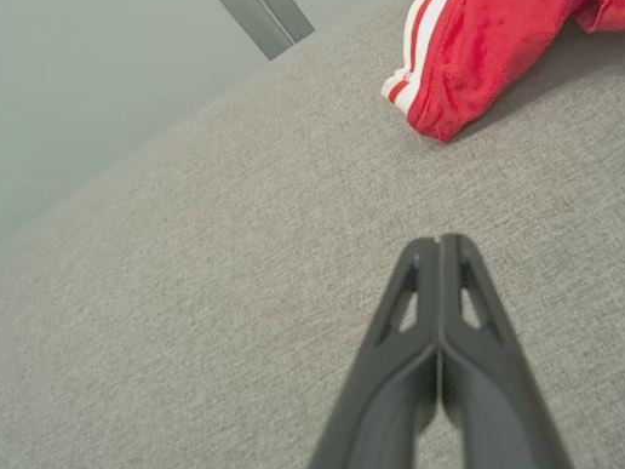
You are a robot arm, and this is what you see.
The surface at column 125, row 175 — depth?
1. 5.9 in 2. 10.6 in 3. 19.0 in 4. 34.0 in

3.

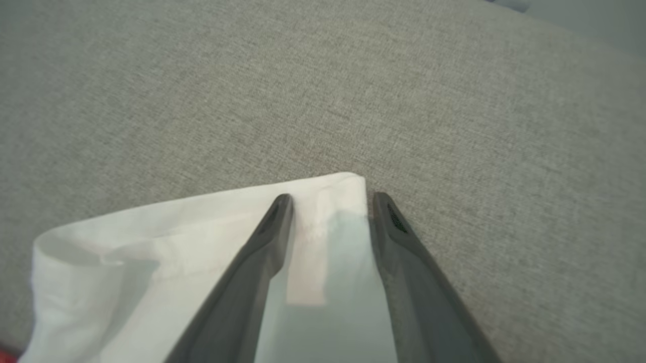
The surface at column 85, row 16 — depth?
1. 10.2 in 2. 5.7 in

2.

